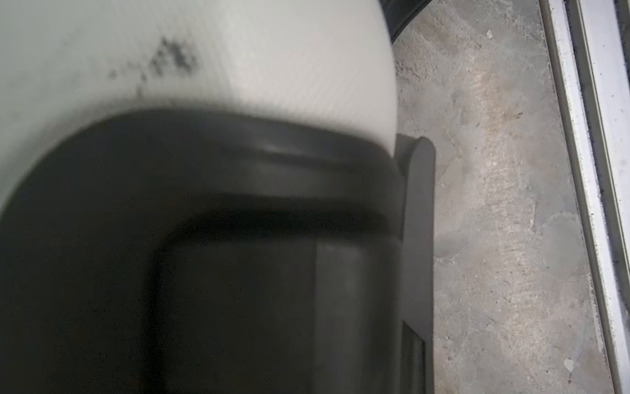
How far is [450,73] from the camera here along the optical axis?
0.267 meters

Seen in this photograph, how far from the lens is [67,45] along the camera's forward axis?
0.061 metres

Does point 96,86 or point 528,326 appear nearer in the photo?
point 96,86

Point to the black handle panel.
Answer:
(214, 267)

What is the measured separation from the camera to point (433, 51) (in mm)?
269

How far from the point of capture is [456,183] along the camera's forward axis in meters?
0.263

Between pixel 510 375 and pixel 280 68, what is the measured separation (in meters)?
0.277

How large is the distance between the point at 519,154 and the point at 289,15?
9.65 inches

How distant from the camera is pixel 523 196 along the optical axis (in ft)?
0.841

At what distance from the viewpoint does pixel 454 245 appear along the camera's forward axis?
0.856 ft

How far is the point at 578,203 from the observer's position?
0.255 metres

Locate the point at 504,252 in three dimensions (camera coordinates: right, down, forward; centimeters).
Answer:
(13.5, 3.8, 25.6)

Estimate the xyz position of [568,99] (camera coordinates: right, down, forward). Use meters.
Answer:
(0.175, -0.062, 0.255)

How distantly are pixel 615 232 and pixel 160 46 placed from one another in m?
0.303

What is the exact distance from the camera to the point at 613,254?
0.822ft

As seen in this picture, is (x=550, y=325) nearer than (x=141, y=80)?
No

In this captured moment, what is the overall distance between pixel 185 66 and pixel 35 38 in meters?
0.023
